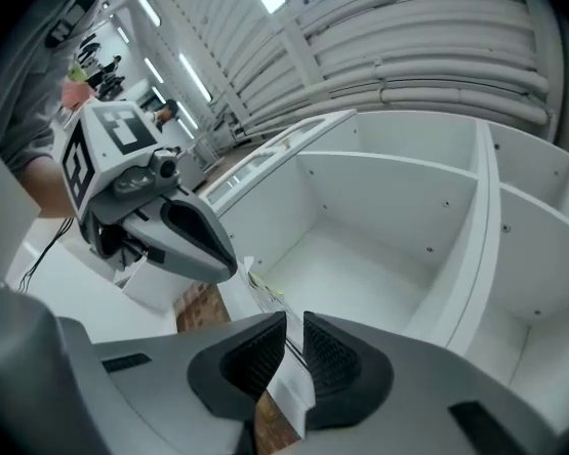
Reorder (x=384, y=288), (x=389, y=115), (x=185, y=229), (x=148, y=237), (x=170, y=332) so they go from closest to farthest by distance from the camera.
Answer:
(x=148, y=237)
(x=185, y=229)
(x=384, y=288)
(x=389, y=115)
(x=170, y=332)

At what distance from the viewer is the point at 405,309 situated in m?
0.25

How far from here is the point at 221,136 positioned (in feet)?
12.06

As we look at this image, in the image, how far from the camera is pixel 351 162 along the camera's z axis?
0.28 meters

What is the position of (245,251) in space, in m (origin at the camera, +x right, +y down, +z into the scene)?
(-0.107, 0.066, 0.417)

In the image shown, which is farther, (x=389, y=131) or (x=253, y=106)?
(x=253, y=106)

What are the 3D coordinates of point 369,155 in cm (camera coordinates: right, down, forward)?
(15.2, -13.2, 24.4)

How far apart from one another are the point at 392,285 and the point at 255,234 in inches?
14.39

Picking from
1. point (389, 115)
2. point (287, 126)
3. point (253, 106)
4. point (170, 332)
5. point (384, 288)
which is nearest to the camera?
point (384, 288)

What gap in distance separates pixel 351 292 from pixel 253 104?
10.626ft

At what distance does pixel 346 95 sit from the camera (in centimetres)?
95.4

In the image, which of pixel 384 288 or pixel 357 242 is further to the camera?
pixel 357 242

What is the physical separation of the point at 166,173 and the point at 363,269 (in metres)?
0.42

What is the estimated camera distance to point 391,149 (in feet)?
1.47

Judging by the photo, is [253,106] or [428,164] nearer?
[428,164]

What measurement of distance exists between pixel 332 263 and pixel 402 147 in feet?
1.50

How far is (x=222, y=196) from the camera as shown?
38.6 centimetres

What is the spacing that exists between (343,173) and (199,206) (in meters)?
0.29

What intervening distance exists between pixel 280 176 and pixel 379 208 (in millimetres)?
255

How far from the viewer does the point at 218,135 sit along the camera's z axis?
3778 mm

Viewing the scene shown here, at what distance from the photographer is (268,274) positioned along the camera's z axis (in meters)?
0.49

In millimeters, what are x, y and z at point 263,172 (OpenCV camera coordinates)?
(-51, -135, 370)

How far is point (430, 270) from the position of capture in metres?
0.27
